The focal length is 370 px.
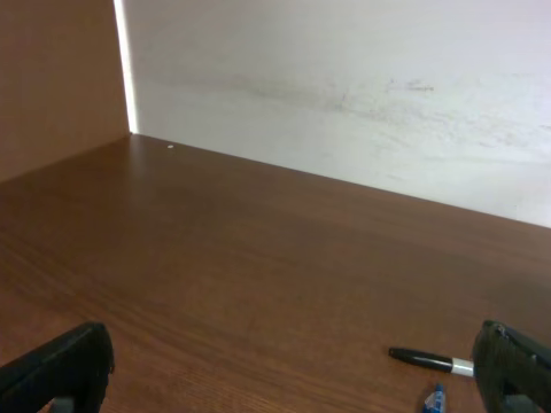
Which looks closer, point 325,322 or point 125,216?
point 325,322

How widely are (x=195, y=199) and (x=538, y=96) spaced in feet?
1.61

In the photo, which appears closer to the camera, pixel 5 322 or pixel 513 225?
pixel 5 322

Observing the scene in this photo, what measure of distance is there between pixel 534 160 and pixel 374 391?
428 mm

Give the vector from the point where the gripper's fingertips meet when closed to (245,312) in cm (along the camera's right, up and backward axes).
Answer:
(-3.3, -6.6, -25.6)

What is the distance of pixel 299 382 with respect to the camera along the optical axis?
0.946 ft

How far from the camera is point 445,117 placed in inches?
20.98

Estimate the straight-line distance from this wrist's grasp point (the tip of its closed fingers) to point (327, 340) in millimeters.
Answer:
252

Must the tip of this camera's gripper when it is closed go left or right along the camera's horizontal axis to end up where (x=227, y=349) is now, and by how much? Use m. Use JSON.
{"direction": "left", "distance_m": 0.044}

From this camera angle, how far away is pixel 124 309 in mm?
348

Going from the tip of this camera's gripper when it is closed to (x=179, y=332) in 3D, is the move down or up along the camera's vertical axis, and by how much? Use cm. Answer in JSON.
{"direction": "down", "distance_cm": 7.5}

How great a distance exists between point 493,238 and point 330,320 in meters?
0.30

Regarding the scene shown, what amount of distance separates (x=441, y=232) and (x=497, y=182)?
0.432 feet

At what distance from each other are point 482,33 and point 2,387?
57.9 centimetres

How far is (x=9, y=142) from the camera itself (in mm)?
550

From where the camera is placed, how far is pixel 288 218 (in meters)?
0.51

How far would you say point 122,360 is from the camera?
29.8 centimetres

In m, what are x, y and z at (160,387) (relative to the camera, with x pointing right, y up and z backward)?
(-0.085, -0.134, -0.279)

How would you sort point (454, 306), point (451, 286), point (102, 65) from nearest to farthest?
point (454, 306)
point (451, 286)
point (102, 65)

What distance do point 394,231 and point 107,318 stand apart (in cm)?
35.8

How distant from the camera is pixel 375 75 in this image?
21.51 inches

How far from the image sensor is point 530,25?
448 millimetres

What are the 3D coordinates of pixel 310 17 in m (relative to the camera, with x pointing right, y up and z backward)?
(0.052, 0.280, -0.548)

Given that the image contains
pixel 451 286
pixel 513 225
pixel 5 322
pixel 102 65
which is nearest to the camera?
pixel 5 322

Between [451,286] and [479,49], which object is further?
[479,49]

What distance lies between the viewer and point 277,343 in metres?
0.32

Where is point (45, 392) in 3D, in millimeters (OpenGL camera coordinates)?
(-44, -36, -74)
